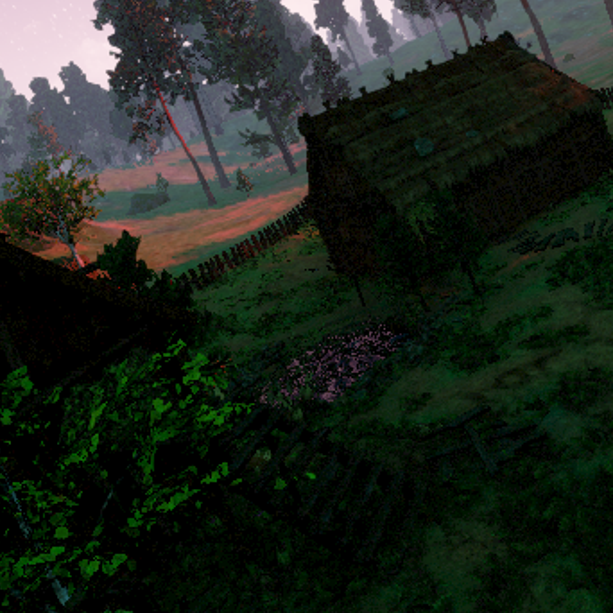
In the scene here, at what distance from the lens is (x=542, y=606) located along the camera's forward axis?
6957mm

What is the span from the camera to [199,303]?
31.2 m

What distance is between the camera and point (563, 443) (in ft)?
30.3

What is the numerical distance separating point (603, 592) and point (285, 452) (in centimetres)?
455

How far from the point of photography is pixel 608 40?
224 ft

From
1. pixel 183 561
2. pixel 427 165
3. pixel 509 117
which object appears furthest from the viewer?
pixel 509 117

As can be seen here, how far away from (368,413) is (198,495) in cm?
416

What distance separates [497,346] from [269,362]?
1003cm

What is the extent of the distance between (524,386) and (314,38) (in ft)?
241

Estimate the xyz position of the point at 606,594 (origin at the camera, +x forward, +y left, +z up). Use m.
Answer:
(6.57, -3.21, -2.99)

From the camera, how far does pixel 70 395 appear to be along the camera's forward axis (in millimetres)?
10418

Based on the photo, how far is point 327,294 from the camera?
27.2 m

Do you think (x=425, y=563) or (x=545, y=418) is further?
(x=545, y=418)

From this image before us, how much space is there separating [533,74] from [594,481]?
23307 millimetres

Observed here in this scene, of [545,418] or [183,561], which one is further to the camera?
[183,561]

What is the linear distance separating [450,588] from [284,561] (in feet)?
8.25

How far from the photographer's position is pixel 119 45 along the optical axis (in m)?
71.1

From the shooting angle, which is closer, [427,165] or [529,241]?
[529,241]

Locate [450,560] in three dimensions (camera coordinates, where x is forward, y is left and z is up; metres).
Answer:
(8.06, -1.90, -3.21)

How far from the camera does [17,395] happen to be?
25.8ft

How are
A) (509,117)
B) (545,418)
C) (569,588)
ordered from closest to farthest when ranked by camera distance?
(569,588)
(545,418)
(509,117)

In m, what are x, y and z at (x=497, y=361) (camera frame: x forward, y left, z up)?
(13.06, -4.29, -1.13)

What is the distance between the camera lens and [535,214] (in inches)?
970
